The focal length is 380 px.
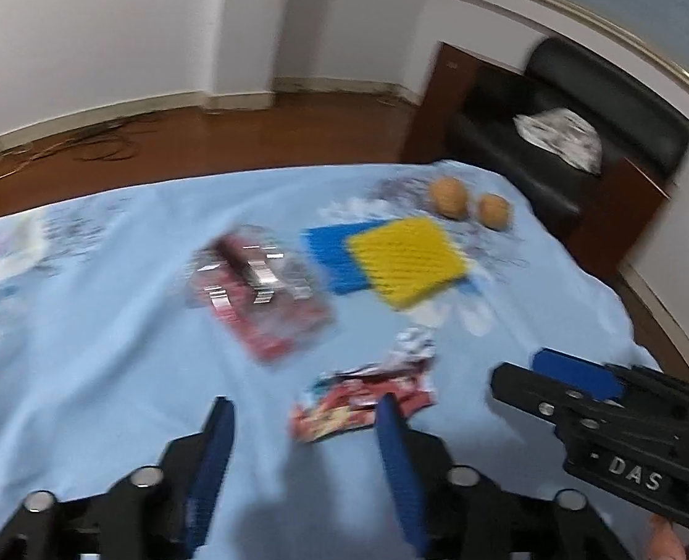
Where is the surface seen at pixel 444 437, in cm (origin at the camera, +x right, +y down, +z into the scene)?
(5.6, 8.5, 19.1)

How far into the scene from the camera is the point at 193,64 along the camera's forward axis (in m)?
1.364

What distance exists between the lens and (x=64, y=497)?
0.112m

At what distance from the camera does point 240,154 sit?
1.320m

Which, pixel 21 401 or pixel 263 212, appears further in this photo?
pixel 263 212

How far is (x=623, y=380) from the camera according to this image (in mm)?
163

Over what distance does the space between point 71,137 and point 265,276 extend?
152.1 centimetres

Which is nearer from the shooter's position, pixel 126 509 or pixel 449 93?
pixel 126 509

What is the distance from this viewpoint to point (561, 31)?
4.221 ft

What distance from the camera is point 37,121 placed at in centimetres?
106.5

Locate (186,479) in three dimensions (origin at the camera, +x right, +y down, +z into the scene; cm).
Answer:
(-3.4, 4.4, 7.1)

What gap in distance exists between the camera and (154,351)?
0.180m

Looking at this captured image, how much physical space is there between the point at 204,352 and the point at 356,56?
219.9 cm

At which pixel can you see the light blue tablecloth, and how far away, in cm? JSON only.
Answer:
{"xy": [88, 345], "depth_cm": 16.7}

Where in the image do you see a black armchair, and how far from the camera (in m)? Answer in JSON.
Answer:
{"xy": [568, 140], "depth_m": 1.154}

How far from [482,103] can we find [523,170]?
33.9 centimetres

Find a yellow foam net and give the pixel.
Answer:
(405, 260)

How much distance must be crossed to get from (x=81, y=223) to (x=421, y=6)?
2408 millimetres

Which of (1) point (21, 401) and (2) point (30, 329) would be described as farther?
(2) point (30, 329)

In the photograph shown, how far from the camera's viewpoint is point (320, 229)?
26.5cm
